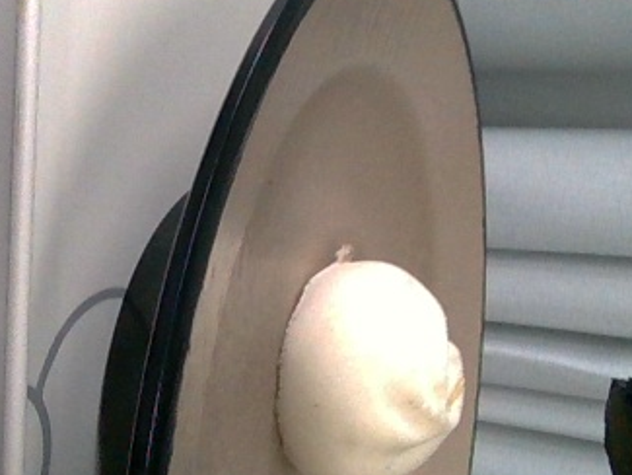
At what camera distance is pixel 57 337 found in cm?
14.1

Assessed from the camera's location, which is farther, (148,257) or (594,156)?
(594,156)

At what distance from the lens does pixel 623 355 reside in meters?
0.382

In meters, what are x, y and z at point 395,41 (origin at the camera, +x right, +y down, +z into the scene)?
(0.019, -0.049, 0.198)

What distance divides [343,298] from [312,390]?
0.075ft

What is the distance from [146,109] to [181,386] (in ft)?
0.294

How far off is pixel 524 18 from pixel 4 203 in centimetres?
33.9

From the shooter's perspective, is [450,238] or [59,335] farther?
[450,238]

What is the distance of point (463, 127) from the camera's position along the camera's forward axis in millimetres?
255

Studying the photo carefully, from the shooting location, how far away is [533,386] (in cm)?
40.0

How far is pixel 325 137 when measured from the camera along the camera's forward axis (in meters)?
0.189

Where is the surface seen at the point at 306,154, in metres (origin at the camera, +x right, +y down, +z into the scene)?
(-0.003, -0.019, 0.182)

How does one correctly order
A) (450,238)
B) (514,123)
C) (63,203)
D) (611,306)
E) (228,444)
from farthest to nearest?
(514,123), (611,306), (450,238), (228,444), (63,203)

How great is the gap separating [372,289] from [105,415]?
0.225 feet

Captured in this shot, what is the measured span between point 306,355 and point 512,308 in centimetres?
24.5

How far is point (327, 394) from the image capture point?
0.176m

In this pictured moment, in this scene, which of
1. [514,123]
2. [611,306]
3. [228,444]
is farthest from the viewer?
[514,123]

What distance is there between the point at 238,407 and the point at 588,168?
27.5 cm

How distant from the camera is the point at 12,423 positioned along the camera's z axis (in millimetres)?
120

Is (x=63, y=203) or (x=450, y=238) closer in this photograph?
(x=63, y=203)

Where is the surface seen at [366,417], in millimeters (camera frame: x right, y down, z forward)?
(11, 40, 175)

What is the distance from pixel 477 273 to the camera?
291 mm

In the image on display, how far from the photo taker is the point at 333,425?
176 millimetres
